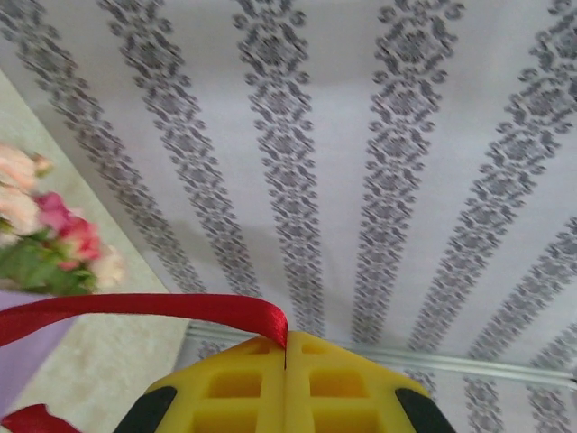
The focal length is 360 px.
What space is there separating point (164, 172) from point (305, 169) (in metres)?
0.213

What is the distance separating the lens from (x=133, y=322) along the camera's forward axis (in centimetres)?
72.5

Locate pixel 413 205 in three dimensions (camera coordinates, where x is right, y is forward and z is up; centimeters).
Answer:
(18.2, 49.4, 2.0)

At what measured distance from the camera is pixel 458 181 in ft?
1.469

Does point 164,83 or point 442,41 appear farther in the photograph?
point 164,83

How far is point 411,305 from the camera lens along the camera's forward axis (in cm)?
71.5

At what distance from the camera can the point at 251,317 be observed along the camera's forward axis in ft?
0.292

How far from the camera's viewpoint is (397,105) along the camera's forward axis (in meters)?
0.379

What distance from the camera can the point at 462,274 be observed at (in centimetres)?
60.6

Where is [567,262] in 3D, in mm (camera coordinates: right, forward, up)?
(437, 537, -65)

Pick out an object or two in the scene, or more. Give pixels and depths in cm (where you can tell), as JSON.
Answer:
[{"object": "flowers", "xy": [45, 244], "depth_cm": 46.0}, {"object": "ribbon", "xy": [180, 307]}]

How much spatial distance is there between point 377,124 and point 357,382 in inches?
14.63

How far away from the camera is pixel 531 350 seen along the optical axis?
2.594 ft

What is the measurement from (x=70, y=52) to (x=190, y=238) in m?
0.352

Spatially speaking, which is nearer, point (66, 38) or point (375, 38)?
point (375, 38)

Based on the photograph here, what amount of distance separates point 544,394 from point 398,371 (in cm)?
32.4

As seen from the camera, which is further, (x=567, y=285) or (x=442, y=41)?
(x=567, y=285)

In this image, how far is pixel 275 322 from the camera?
0.290ft
